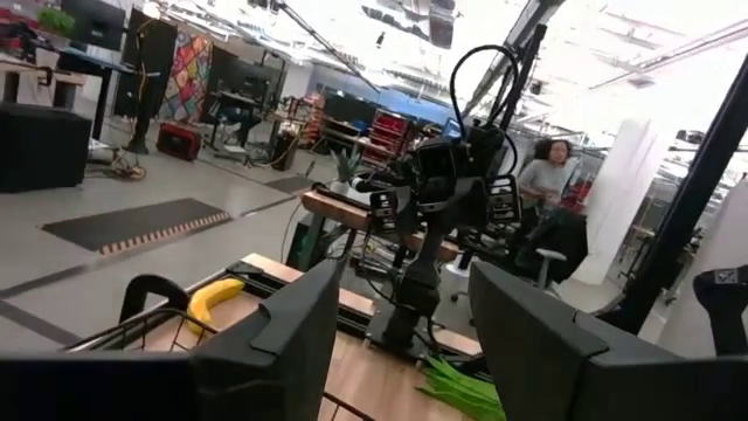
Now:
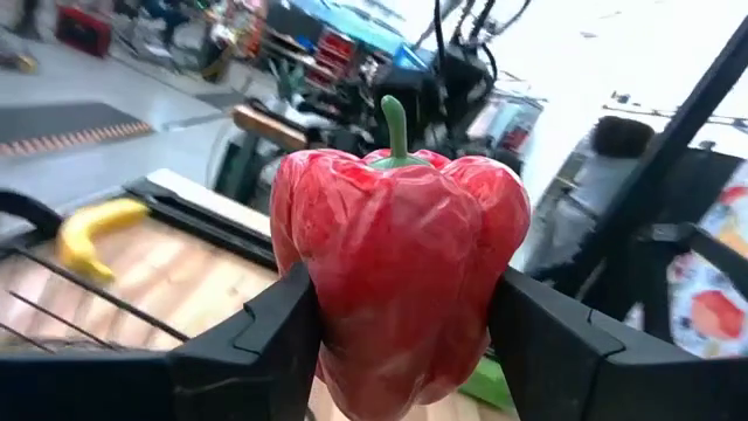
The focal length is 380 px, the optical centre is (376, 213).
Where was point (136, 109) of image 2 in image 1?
[218, 201]
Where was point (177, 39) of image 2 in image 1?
[249, 137]
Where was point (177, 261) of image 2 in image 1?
hidden
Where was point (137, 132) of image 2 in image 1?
[219, 221]
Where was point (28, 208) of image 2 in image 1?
[166, 288]
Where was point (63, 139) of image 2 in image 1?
[164, 233]
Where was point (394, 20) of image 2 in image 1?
[441, 94]
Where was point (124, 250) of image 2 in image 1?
[229, 316]
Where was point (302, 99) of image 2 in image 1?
[360, 180]
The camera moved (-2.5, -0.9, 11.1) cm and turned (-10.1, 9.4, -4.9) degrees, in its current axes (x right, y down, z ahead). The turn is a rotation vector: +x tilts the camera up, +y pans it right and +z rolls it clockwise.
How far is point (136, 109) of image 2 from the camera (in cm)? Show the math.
Match in image 1: (218, 201)
Lens distortion: small
Corrected for the turn = (218, 201) rotated by (10.1, -9.4, 4.9) degrees = (138, 110)
Parallax in x = 138 - 136 = 2 px, too small to triangulate
Depth ≈ 354.4 cm
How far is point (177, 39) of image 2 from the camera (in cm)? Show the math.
Match in image 1: (249, 137)
Lens distortion: small
Corrected for the turn = (249, 137) rotated by (10.1, -9.4, 4.9) degrees = (176, 40)
Parallax in x = 176 - 177 = -1 px, too small to triangulate
Depth ≈ 522.3 cm
